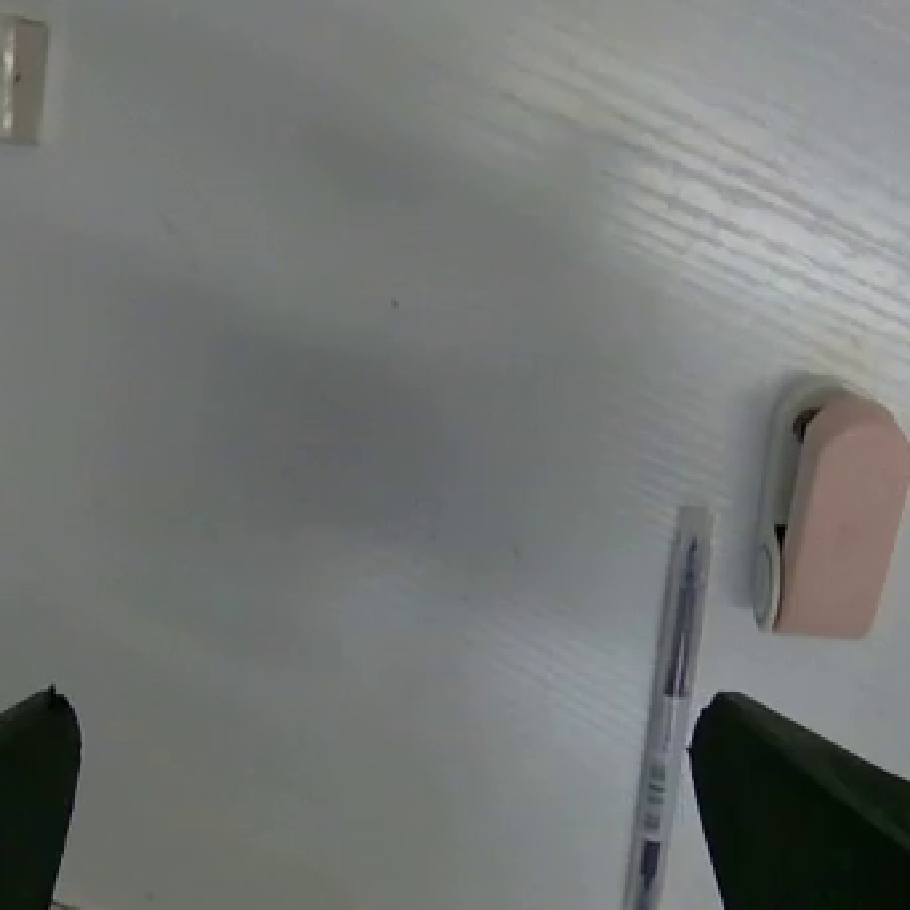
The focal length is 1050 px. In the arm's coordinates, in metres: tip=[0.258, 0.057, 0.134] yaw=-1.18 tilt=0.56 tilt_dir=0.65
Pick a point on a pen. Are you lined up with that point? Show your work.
Pen: pixel (687, 578)
Going straight down, the gripper lands at: (475, 471)
Offset right in the image ≈ 0.060 m
Offset up in the image ≈ -0.030 m
Image right, in the arm's axes = (cos(yaw), sin(yaw)) = (cos(-1.18), sin(-1.18)) = (0.381, -0.925)
Image up, in the arm's axes = (-sin(yaw), cos(yaw)) = (0.925, 0.381)
Move = offset right × image right + offset up × image up = 0.060 × (0.381, -0.925) + (-0.030) × (0.925, 0.381) = (-0.005, -0.067) m
Target = tip + move = (0.258, 0.057) + (-0.005, -0.067) = (0.253, -0.010) m
Distance to move = √((-0.005)² + (-0.067)²) = 0.067 m
Lined up (within 0.02 m)? 0.067 ≥ 0.02, so no
